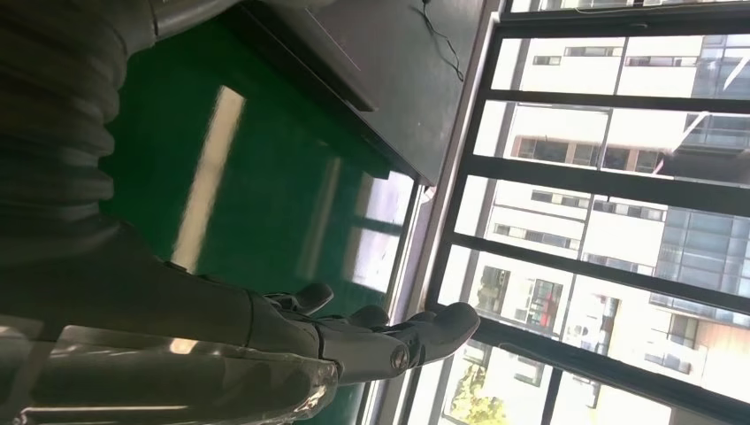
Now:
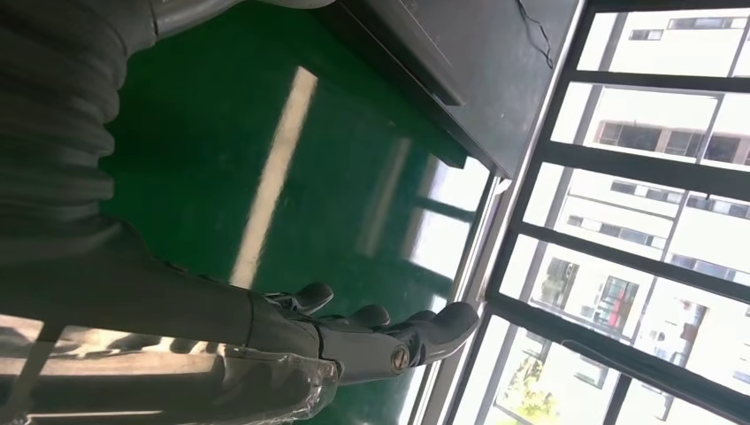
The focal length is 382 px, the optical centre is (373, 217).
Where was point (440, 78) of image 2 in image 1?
[349, 83]
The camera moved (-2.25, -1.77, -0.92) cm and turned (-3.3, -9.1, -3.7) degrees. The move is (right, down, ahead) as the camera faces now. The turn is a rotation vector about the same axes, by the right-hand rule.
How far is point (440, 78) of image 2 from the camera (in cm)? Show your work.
Match in image 1: (349, 83)
Lens distortion: small
With the camera's turn undone = (349, 83) rotated by (3.3, 9.1, 3.7) degrees = (420, 58)
Parallax in x = 420 − 440 = -20 px
Pixels from centre = 420 − 373 = 47 px
Depth = (focal length × move right − pixels from centre × move ahead) / parallax = (382 × (-2.25) − 47 × (-0.92)) / (-20) = (-859.5 − (-43.24)) / (-20) = -816.26 / (-20) = 40.8 cm
